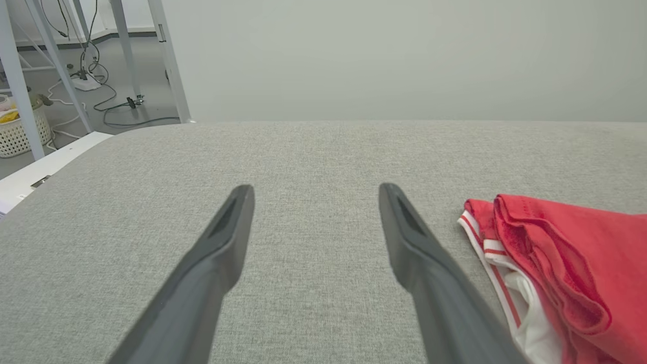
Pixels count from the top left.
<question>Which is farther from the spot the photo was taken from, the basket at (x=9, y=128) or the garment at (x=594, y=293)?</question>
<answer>basket</answer>
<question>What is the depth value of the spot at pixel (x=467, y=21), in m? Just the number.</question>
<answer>0.569</answer>
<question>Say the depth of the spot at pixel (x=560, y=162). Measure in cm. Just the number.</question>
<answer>34.6</answer>
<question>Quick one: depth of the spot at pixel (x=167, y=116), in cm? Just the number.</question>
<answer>138.1</answer>
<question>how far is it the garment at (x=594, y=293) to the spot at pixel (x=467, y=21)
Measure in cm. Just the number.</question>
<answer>54.5</answer>
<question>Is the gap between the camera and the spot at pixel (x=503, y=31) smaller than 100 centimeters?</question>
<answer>Yes.</answer>
